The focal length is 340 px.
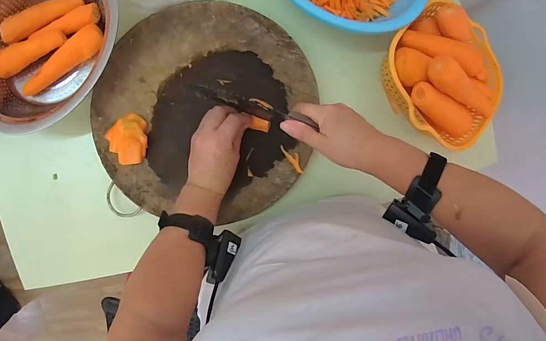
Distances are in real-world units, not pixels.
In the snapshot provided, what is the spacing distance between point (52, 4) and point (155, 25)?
19.3cm

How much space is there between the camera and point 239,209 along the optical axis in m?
0.496

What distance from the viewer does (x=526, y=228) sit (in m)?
0.259

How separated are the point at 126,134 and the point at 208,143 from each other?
0.389 feet

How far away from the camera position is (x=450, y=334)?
16.8 cm

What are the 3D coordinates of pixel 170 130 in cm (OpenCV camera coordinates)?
(-14.8, -5.9, 47.5)

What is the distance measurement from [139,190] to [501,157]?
8.253ft

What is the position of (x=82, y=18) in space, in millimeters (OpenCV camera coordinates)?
(-292, -243, 431)

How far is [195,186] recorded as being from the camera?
0.432 m

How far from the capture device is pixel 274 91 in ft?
1.612

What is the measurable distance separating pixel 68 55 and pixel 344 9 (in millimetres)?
438

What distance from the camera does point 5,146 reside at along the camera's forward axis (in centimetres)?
45.2

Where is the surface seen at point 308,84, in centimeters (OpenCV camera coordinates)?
(5.5, -12.8, 49.5)

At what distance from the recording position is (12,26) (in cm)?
40.2

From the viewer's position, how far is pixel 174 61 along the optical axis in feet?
1.524

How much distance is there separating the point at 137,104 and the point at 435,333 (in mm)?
460

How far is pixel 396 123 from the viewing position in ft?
1.866

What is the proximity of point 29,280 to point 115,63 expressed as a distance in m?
0.424
